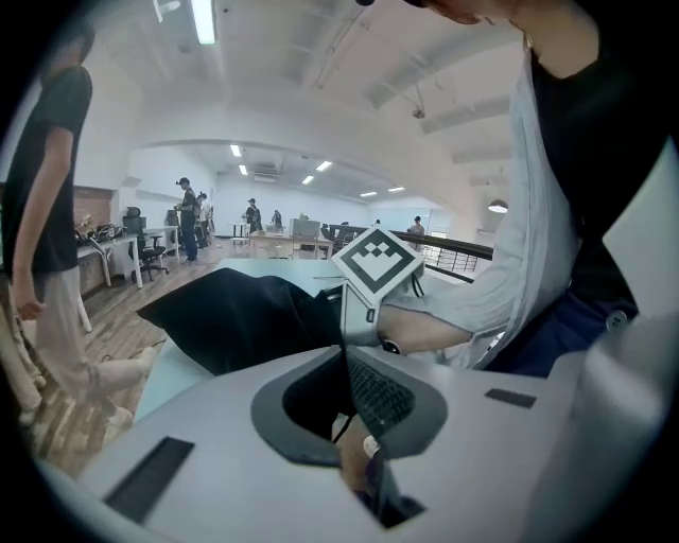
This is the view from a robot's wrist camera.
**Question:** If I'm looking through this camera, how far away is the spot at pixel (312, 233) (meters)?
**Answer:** It's 2.314 meters away.

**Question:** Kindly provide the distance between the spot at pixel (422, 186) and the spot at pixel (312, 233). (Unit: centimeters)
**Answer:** ~305.4 centimeters

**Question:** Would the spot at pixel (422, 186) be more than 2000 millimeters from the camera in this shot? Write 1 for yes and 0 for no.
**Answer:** 1

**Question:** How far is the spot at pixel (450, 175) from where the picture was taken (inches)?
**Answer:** About 146.7 inches.

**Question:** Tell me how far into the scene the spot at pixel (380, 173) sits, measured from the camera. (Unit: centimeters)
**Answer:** 281.9 centimeters or so.

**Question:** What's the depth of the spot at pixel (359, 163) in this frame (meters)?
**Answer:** The depth is 2.580 meters.

